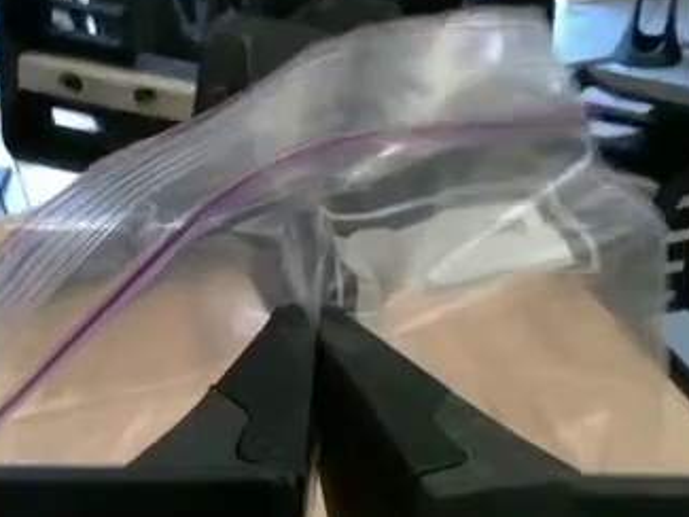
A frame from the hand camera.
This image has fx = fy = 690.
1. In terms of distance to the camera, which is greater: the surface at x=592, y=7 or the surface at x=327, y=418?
surface at x=592, y=7
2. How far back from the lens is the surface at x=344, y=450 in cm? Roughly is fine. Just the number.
8
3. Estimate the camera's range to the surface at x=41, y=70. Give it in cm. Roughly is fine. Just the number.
17
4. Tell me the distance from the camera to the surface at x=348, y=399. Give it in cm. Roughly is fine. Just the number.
8
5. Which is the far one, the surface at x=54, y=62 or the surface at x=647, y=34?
surface at x=647, y=34
